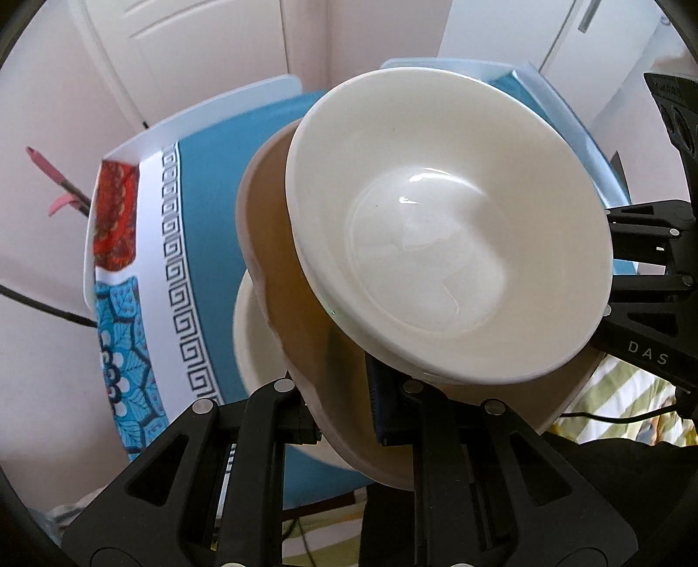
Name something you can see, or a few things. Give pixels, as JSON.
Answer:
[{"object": "top bowl", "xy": [441, 236]}]

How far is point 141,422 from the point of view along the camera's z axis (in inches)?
6.10

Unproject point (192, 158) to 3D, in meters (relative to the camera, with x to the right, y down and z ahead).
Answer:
(-0.172, -0.126, 0.242)

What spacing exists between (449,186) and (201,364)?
0.715 ft

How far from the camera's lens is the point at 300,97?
0.266 metres

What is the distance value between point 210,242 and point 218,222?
0.065ft

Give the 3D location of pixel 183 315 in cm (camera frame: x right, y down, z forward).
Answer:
(-13.7, 3.6, 19.1)

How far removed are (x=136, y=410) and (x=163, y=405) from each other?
0.123 feet

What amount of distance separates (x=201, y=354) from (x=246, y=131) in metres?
0.234

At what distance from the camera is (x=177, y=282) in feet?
0.655

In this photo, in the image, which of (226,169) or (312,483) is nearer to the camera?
(312,483)

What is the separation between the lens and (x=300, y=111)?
265 millimetres

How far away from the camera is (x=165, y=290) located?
19.6 centimetres

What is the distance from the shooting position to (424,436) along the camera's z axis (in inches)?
2.32

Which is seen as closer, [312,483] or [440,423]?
[440,423]

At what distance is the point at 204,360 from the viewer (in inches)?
7.13

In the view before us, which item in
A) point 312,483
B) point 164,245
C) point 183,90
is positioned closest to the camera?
point 312,483

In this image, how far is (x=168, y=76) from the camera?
619 mm
